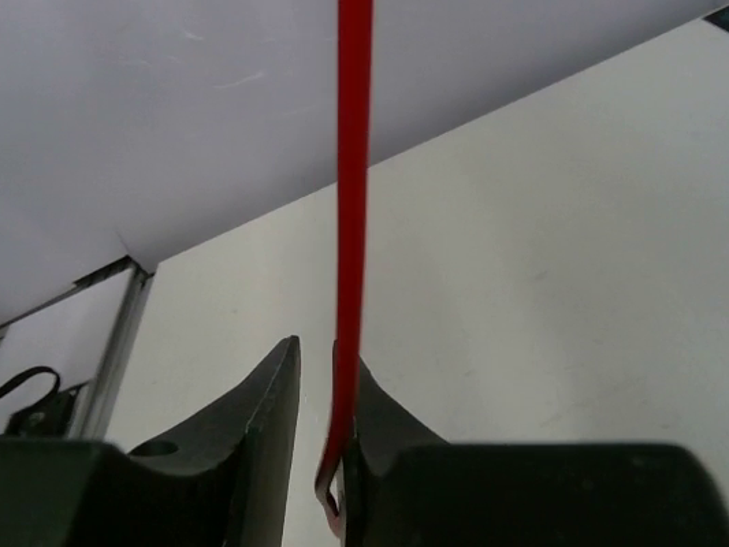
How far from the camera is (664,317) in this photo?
34.0 cm

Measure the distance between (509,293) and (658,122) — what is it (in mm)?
211

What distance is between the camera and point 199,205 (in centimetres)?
67.5

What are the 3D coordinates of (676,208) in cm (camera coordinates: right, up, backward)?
(22.4, 4.7, -39.6)

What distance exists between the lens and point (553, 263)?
408mm

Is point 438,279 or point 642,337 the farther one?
point 438,279

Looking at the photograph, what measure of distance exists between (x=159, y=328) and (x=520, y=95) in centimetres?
48.1

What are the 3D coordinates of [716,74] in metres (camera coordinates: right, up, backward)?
(0.304, 0.172, -0.481)

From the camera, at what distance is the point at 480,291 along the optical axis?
1.373 feet

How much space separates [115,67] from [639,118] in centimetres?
51.4

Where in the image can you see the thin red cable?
(353, 160)

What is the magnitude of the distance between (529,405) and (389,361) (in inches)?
4.41

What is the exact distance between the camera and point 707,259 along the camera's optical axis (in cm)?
35.6

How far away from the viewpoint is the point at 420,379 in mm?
384

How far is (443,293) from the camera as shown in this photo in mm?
434

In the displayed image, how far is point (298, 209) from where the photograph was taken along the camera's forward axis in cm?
62.6

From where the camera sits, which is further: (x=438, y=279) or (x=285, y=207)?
(x=285, y=207)

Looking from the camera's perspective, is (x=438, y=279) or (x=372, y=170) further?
(x=372, y=170)
